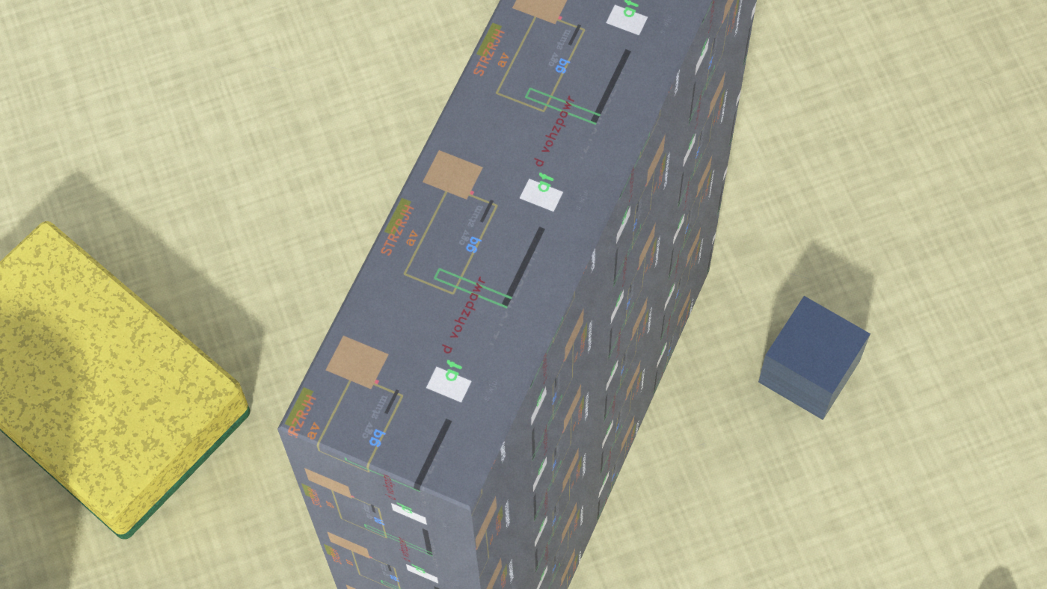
> How do the surface at (578, 0) and the cube at pixel (813, 357) compare, which is closer to the camera?
The surface at (578, 0)
> camera to the sponge at pixel (104, 383) distance pls
0.786 m
> What distance separates the surface at (385, 199) from the camera?
0.850 m
> I'd like the distance from the camera to the surface at (647, 68).
0.538 m
> How far does the cube at pixel (813, 357) sit from the sponge at pixel (104, 383)?
0.276 m
